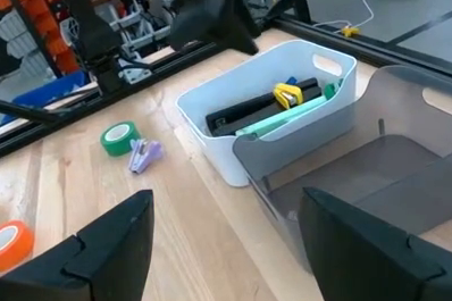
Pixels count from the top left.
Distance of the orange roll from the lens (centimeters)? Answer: around 45.5 centimeters
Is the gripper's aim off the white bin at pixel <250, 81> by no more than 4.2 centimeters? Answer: nope
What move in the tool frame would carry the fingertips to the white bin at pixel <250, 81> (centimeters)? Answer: 7.2 centimeters to the right / 4.7 centimeters down / 41.0 centimeters forward
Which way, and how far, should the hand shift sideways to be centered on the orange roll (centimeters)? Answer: 24.1 centimeters to the left
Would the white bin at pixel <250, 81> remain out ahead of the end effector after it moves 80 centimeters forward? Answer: nope
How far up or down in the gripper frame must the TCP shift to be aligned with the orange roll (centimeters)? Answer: 23.1 centimeters down
